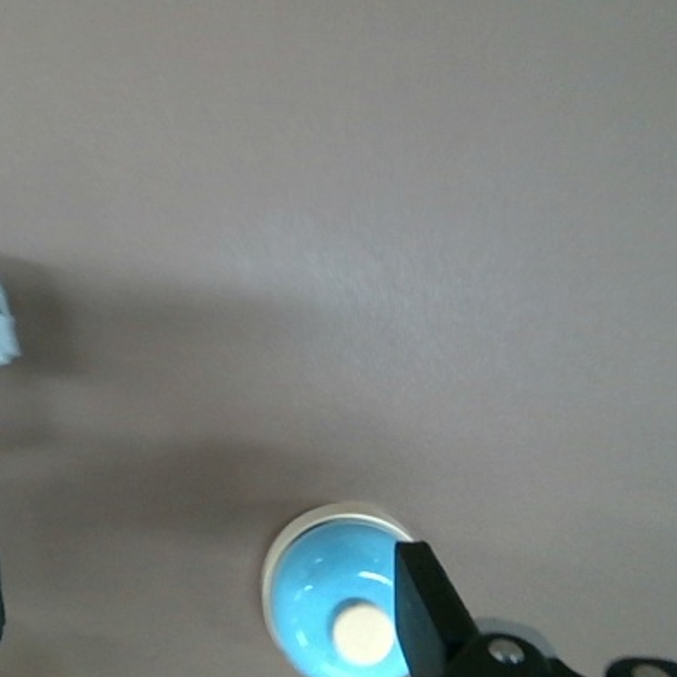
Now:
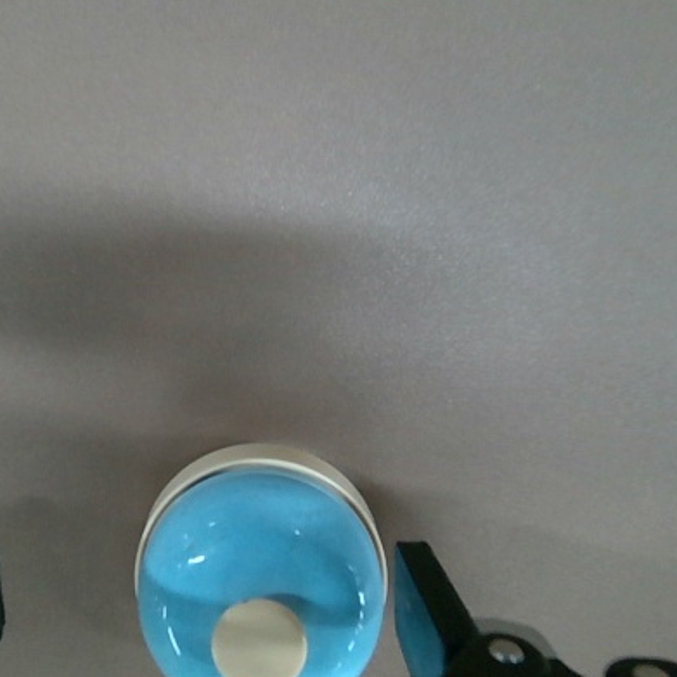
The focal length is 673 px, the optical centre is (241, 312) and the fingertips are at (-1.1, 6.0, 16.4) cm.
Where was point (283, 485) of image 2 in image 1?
[363, 531]
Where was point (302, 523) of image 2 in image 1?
[378, 555]
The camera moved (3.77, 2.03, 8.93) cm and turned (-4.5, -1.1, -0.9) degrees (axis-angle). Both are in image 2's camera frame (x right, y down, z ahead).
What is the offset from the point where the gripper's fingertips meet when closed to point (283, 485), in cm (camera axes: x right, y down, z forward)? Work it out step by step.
In image 1: (363, 531)
Lens distortion: small
With the camera's turn undone = (363, 531) rotated by (4.5, 1.1, 0.9) degrees = (371, 476)
Disparity in x = 371 - 283 = 88 px
Pixels from centre = 371 - 241 = 130 px
Depth = (focal length * move right - pixels from centre * move ahead) / disparity = (673 * 3.77 - 130 * 8.93) / 88 = (2537.21 - 1160.9) / 88 = 1376.31 / 88 = 15.6 cm
Right of the camera = (x - centre x) * depth / focal length = (283 - 241) * 15.6 / 673 = 1.0 cm
Down from the camera = (y - centre y) * depth / focal length = (485 - 312) * 15.6 / 673 = 4.0 cm
From the fingertips = (right, down, depth) - fingertips = (1.0, 4.0, 15.6) - (-1.1, 6.0, 16.4) = (2.1, -2.0, -0.8) cm
If I closed now, would that point be between the fingertips? no
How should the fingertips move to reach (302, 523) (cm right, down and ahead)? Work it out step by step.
In image 1: (378, 555)
Lens distortion: small
With the camera's turn undone = (378, 555) rotated by (4.5, 1.1, 0.9) degrees = (385, 500)
Disparity in x = 385 - 302 = 83 px
Pixels from centre = 385 - 241 = 144 px
Depth = (focal length * move right - pixels from centre * move ahead) / disparity = (673 * 3.77 - 144 * 8.93) / 83 = (2537.21 - 1285.92) / 83 = 1251.29 / 83 = 15.1 cm
Right of the camera = (x - centre x) * depth / focal length = (302 - 241) * 15.1 / 673 = 1.4 cm
Down from the camera = (y - centre y) * depth / focal length = (523 - 312) * 15.1 / 673 = 4.7 cm
From the fingertips = (right, down, depth) - fingertips = (1.4, 4.7, 15.1) - (-1.1, 6.0, 16.4) = (2.5, -1.3, -1.3) cm
If I closed now, would that point be between the fingertips? maybe
